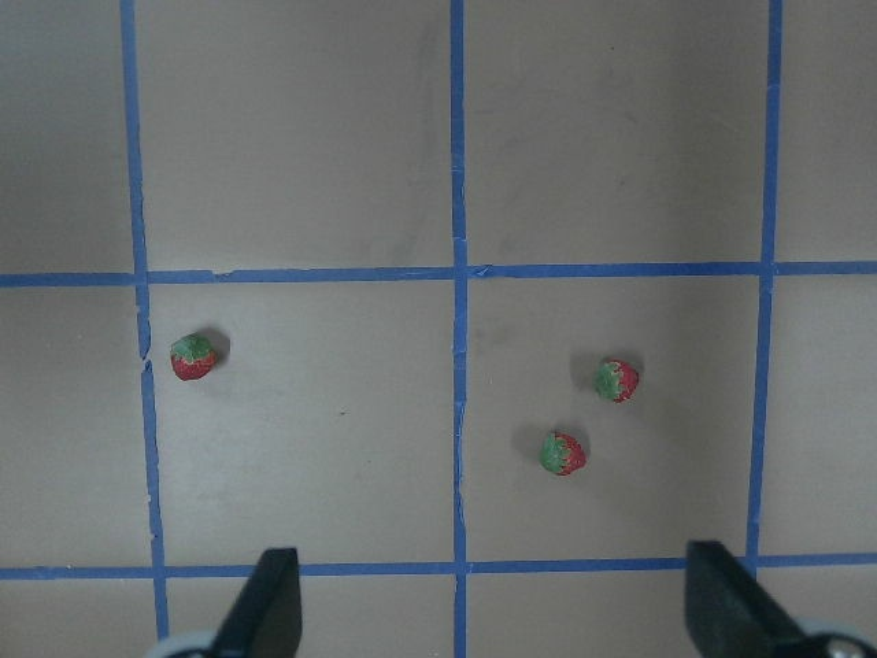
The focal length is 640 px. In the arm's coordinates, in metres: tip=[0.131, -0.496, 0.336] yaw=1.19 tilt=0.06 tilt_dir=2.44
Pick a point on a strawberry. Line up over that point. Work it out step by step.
Strawberry: at (193, 357)
Spot straight below the gripper: (453, 382)
Offset right in the image ≈ -0.191 m
Offset up in the image ≈ 0.027 m
Image right, in the arm's axes = (cos(yaw), sin(yaw)) = (cos(1.19), sin(1.19)) = (0.372, 0.928)
Image up, in the arm's axes = (-sin(yaw), cos(yaw)) = (-0.928, 0.372)
Move = offset right × image right + offset up × image up = -0.191 × (0.372, 0.928) + 0.027 × (-0.928, 0.372) = (-0.096, -0.167) m
New position = tip + move = (0.131, -0.496) + (-0.096, -0.167) = (0.035, -0.663) m
Distance to move = √((-0.096)² + (-0.167)²) = 0.193 m
Lined up to begin with (within 0.02 m)? 0.193 ≥ 0.02, so no
